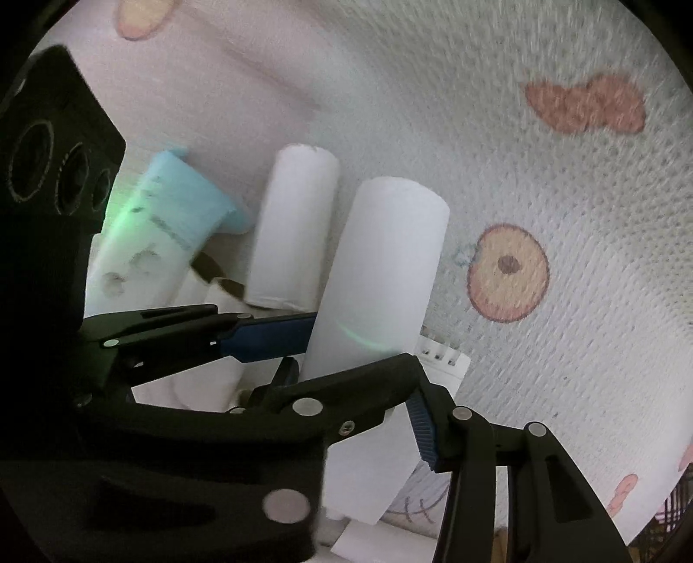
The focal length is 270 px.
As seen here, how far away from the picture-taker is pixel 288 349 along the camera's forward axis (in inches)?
4.43

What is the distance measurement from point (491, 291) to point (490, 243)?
3.3cm

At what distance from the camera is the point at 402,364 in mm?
95

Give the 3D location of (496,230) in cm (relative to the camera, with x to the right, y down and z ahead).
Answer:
(10.4, -4.4, 16.0)

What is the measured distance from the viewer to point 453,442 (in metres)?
0.066

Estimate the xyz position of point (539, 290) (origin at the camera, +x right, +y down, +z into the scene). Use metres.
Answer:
(0.130, -0.002, 0.145)

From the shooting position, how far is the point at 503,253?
15.7 cm

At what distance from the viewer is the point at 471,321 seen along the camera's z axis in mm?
161

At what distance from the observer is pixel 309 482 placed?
45mm

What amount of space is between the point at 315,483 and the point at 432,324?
0.139 metres

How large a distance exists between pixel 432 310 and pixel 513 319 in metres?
0.058

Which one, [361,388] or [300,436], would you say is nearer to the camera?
[300,436]

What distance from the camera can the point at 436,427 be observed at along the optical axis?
0.230ft

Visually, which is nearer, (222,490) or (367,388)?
(222,490)

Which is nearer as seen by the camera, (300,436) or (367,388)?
(300,436)

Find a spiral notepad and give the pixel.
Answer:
[438, 360]

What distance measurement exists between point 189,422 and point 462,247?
17.6 cm

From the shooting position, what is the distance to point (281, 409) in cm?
6.3
